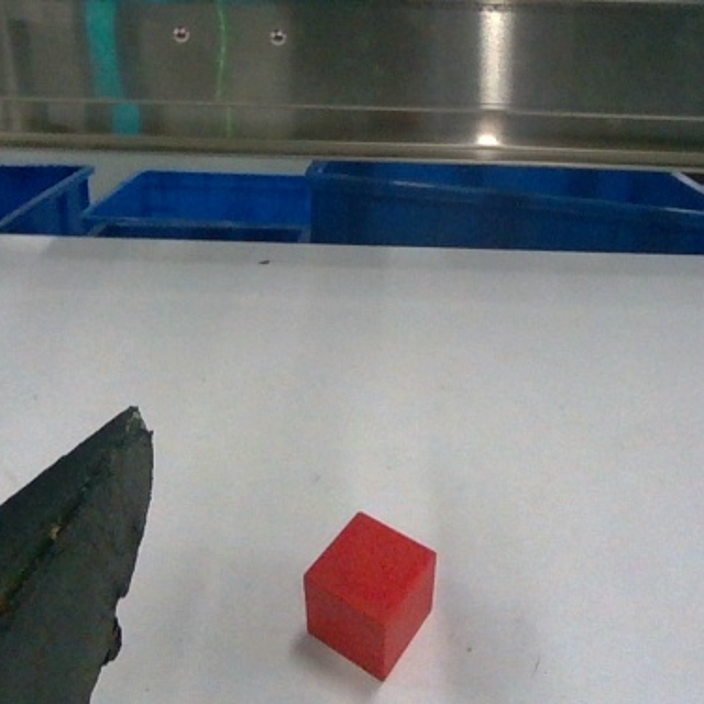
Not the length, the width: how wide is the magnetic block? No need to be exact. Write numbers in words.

two inches

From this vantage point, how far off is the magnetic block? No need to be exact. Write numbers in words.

ten inches

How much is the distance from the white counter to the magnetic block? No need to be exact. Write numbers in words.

eight inches

